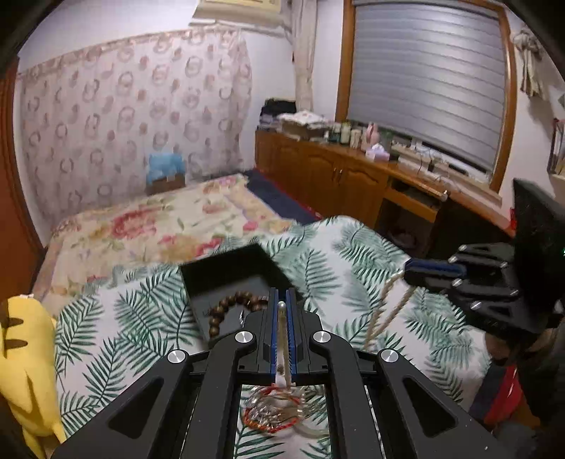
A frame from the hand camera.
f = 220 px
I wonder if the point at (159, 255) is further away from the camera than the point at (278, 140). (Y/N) N.
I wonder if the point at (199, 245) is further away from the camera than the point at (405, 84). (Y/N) N.
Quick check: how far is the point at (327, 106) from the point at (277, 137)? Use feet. About 1.9 feet.
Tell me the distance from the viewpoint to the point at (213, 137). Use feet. About 6.1 feet.
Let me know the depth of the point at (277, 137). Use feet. About 6.2 feet.
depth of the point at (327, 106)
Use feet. About 5.9 feet.
